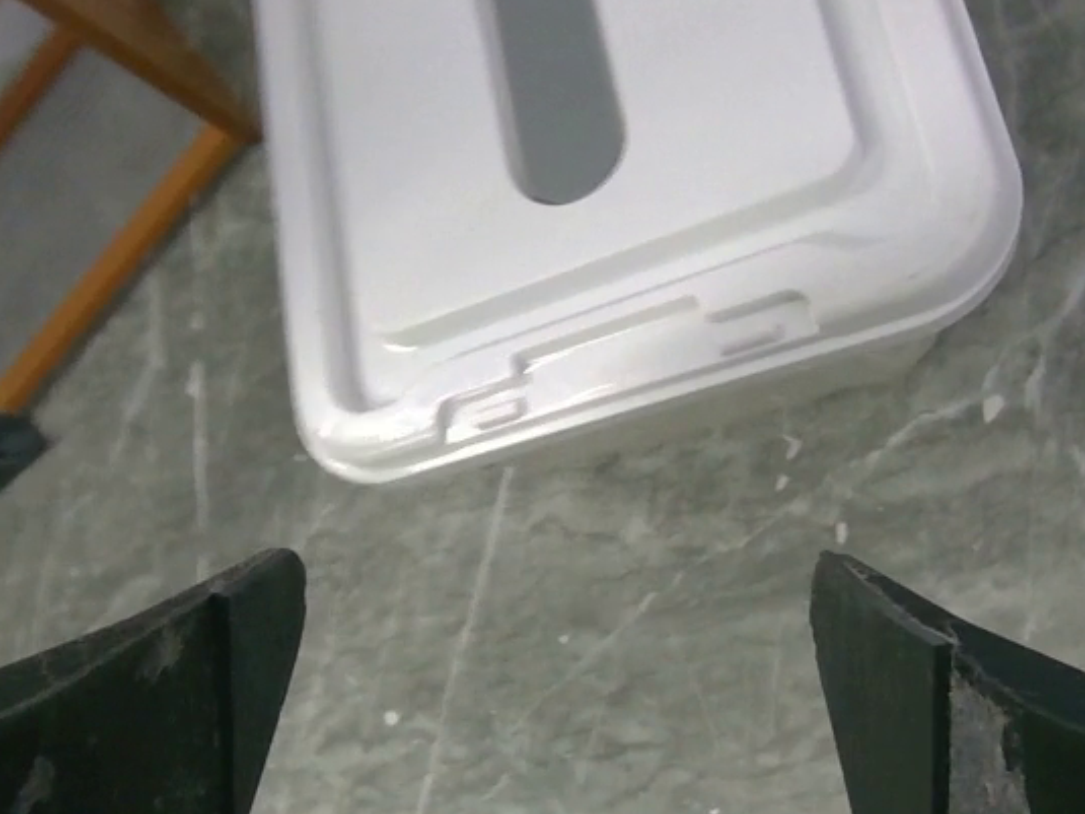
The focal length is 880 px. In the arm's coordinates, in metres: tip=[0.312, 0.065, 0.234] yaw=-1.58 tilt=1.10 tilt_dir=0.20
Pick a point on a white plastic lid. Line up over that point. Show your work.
White plastic lid: pixel (641, 191)
Going straight down, the gripper lands at: (792, 606)
Error right in the picture: about -0.008 m
Error up in the picture: about 0.107 m
Picture right, in the arm's axes = (cos(yaw), sin(yaw)) = (cos(-1.58), sin(-1.58)) = (-0.009, -1.000)
Picture up, in the arm's axes = (-sin(yaw), cos(yaw)) = (1.000, -0.009)
Move = error right * picture right + error up * picture up = -0.008 * (-0.009, -1.000) + 0.107 * (1.000, -0.009) = (0.107, 0.007) m
Goal = tip + move = (0.312, 0.065) + (0.107, 0.007) = (0.419, 0.072) m
Length of the move = sqrt(0.107^2 + 0.007^2) = 0.107 m
Already lined up (within 0.02 m)? 0.107 >= 0.02, so no
